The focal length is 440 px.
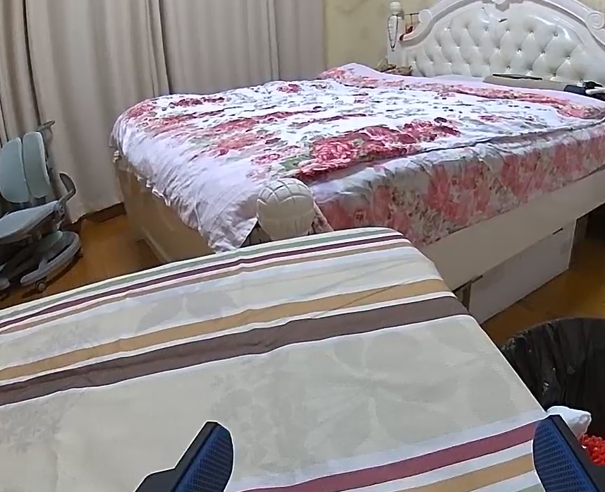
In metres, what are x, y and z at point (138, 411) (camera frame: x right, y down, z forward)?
(-0.121, 0.111, 0.276)

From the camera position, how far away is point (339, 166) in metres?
0.775

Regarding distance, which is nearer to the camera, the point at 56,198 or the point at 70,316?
the point at 70,316

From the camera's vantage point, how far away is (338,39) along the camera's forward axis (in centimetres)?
326.9

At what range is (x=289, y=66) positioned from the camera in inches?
122.73

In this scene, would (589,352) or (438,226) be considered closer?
(589,352)

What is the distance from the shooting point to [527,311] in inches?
50.52

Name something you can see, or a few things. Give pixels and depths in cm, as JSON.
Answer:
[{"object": "striped tablecloth", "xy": [206, 403], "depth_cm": 27.6}]

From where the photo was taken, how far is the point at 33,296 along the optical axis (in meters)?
1.920

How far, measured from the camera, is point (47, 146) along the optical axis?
2.172m

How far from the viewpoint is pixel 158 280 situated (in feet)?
1.497

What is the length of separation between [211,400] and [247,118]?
1.211m

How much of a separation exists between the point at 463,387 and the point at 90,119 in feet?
9.324

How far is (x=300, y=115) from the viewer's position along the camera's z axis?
1306 millimetres

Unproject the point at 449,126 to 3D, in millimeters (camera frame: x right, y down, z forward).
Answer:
(354, -310, 1012)

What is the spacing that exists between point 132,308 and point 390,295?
0.828ft

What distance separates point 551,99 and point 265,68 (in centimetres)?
214.4

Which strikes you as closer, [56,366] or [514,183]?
[56,366]
